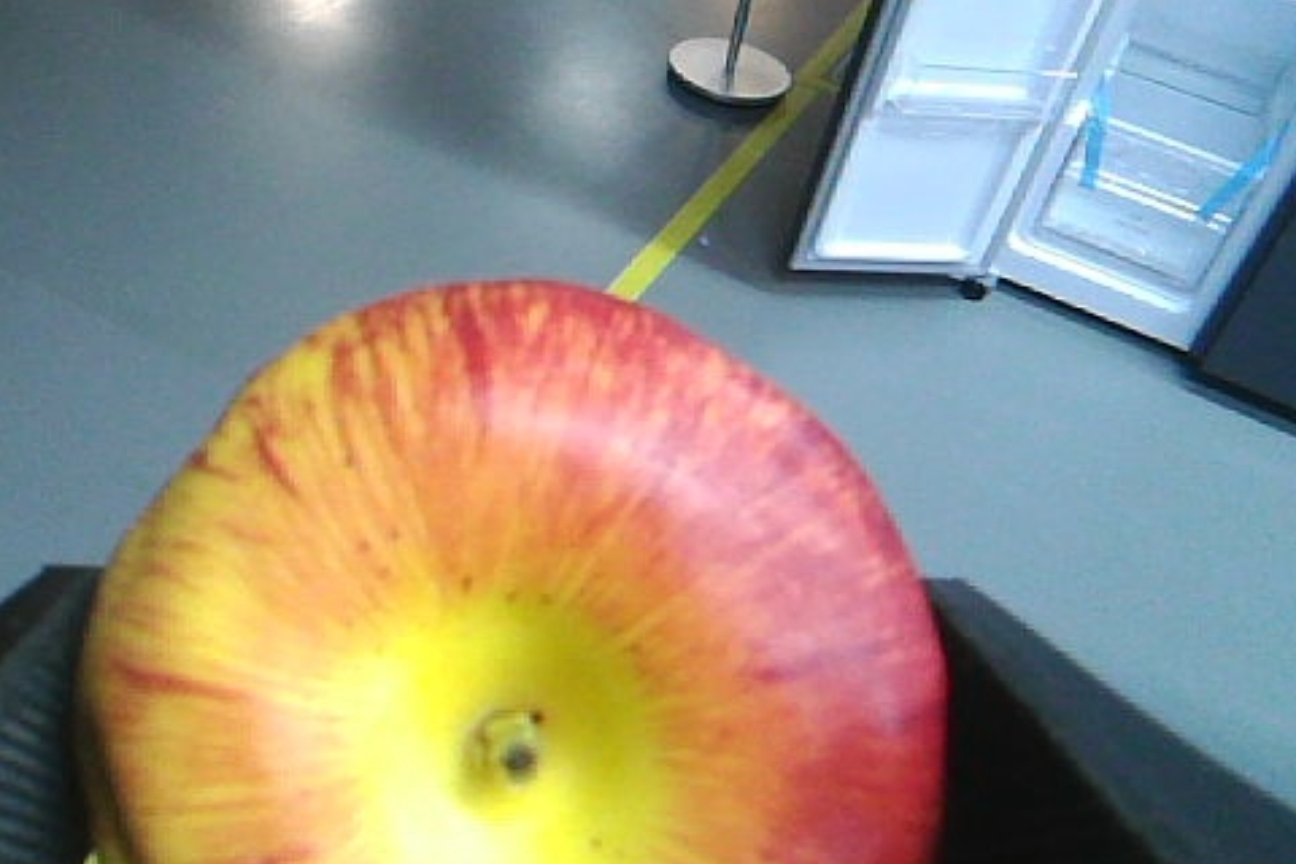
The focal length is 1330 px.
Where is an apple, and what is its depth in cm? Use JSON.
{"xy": [511, 676], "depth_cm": 10.4}
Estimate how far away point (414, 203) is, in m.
2.368
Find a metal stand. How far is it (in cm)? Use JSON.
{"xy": [735, 74], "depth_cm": 289.0}
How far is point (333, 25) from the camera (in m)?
2.855
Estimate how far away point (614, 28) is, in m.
3.050
